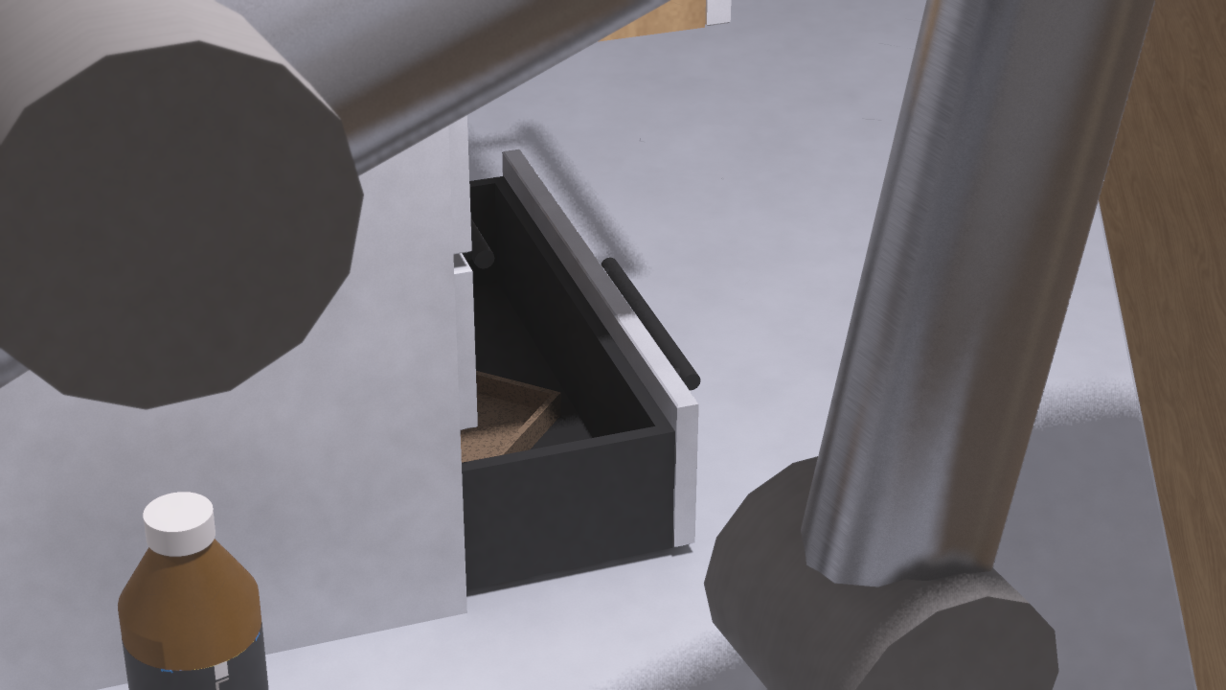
The photo places pixel [465, 448] at a depth of 125.7cm.
From the camera's viewpoint, the farther of pixel [401, 522] and the bottle seen at [190, 607] is pixel [401, 522].
As the crow flies, pixel [365, 189] to the bottle seen at [190, 607] is 20.4cm.
The photo places pixel [365, 189] at a depth of 100.5cm.
Pixel [311, 482] lies at a distance from pixel [813, 325] of about 43.5cm.
